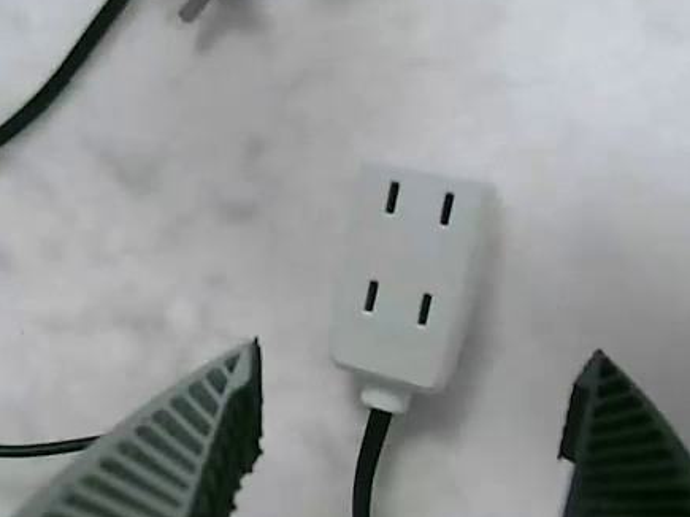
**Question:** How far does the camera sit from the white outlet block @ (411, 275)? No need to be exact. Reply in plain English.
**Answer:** Around 0.16 m.

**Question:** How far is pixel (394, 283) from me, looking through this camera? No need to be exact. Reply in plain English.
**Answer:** 0.16 m.

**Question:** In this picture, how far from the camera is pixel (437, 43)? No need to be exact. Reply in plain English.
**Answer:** Its depth is about 0.17 m.

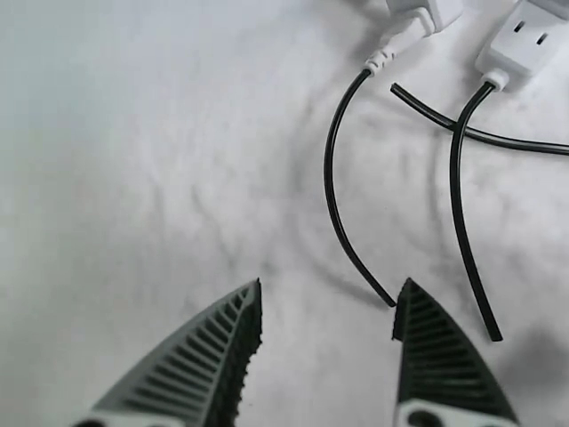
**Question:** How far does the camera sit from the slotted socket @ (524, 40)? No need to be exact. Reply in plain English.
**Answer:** Around 0.19 m.

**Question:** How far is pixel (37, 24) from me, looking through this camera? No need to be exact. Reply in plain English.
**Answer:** 0.25 m.

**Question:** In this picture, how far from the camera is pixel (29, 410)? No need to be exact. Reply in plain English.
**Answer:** Its depth is about 0.20 m.

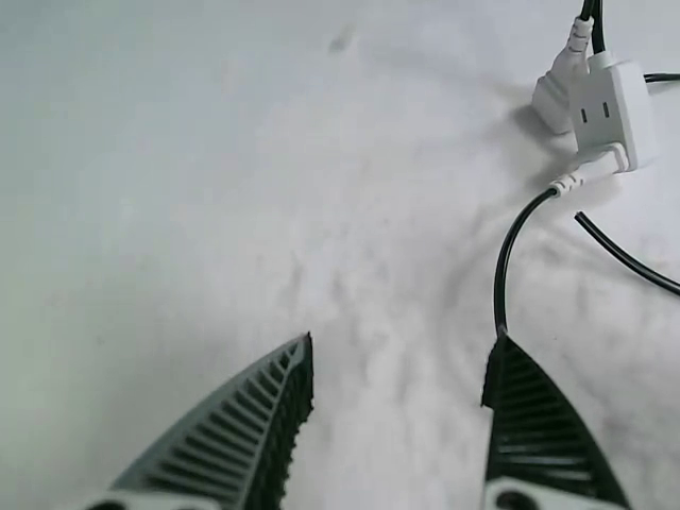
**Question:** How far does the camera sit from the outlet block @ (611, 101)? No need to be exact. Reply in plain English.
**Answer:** Around 0.22 m.

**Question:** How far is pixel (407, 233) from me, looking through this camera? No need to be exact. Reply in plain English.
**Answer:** 0.24 m.

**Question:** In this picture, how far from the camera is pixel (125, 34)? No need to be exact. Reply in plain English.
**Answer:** Its depth is about 0.37 m.

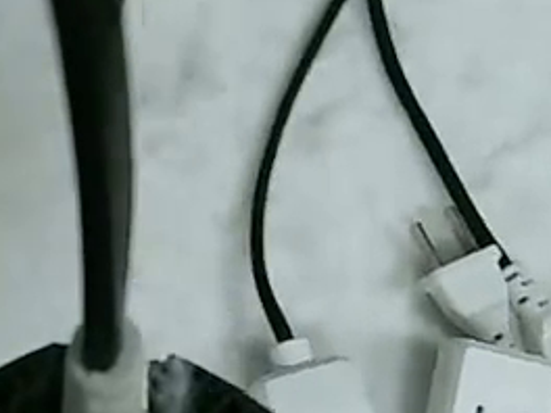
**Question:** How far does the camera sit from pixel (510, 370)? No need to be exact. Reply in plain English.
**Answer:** Around 0.26 m.

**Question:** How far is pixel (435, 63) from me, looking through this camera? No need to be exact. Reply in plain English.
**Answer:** 0.31 m.

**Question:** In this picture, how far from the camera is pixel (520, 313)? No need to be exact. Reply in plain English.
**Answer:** Its depth is about 0.29 m.

